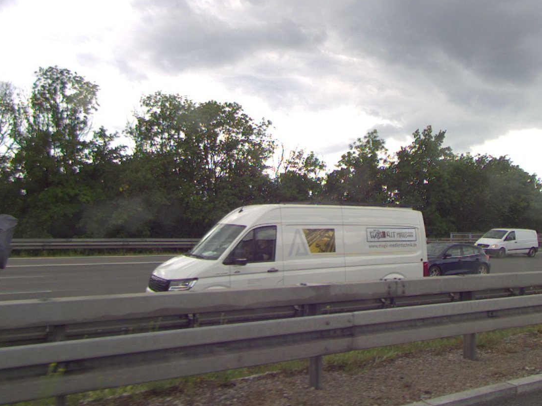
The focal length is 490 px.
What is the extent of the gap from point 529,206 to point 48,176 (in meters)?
49.3

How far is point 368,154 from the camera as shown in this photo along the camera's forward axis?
53.8 meters

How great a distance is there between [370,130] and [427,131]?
24.2 feet

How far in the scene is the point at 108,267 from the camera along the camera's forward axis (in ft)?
64.1

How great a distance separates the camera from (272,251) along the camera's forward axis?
402 inches

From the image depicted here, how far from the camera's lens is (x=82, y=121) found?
59.1 metres

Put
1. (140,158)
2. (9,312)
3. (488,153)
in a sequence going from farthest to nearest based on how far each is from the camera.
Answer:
(488,153)
(140,158)
(9,312)

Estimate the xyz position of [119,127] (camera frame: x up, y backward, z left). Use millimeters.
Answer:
(8477, -57871, 17689)

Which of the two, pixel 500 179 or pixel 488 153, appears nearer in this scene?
pixel 500 179

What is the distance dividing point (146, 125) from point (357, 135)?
80.7 feet

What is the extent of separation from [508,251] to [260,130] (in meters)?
38.7

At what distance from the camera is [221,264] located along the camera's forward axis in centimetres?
940

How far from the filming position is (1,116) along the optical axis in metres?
51.8

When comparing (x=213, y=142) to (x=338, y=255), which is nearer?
(x=338, y=255)

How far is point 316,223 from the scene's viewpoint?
1056 centimetres

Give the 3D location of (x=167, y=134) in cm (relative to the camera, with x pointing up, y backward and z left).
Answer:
(743, -5543, 1159)

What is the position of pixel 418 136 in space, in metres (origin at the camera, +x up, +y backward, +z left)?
(6.83, -51.68, -15.75)

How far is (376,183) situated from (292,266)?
55043 mm

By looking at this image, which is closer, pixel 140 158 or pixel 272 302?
pixel 272 302

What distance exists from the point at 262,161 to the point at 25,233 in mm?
48617

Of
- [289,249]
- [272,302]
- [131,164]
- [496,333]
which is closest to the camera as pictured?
[272,302]

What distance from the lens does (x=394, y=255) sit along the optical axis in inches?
454

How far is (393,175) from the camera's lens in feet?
171
